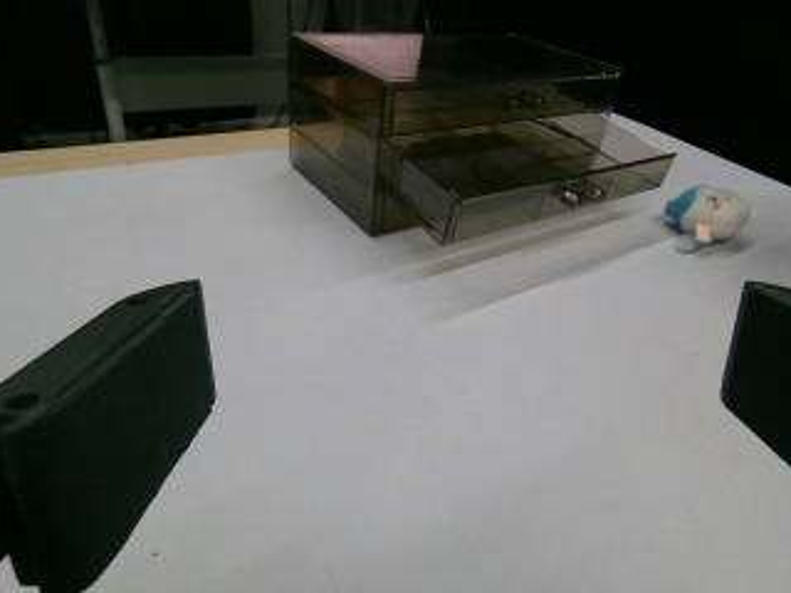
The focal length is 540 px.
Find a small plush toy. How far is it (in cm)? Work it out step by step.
Location: (708, 211)
Opposite edges: (676, 224), (746, 201)
Size in pixels = sqrt((746 - 676)^2 + (224 - 201)^2) = 74 px
Real size: about 6.2 cm
Distance from the camera = focal length * real size / size in pixels = 540 * 6.2 / 74 = 45.2 cm
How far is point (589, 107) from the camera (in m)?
0.434
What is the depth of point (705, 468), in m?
0.249
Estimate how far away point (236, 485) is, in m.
0.208
